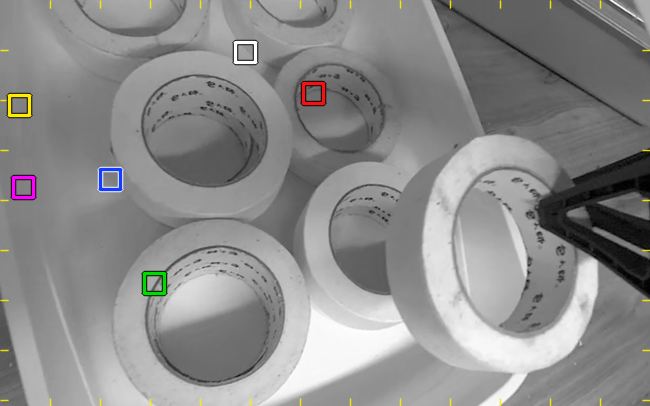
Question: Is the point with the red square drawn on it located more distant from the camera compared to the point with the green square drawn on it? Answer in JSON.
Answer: {"answer": true}

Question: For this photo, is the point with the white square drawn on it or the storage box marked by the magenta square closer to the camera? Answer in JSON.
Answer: {"answer": "storage box marked by the magenta square"}

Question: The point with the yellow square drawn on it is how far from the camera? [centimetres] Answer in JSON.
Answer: {"answer_cm": 34}

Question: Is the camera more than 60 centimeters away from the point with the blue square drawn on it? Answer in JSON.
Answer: {"answer": false}

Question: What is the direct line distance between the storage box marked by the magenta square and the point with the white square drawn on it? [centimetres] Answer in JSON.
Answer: {"answer_cm": 22}

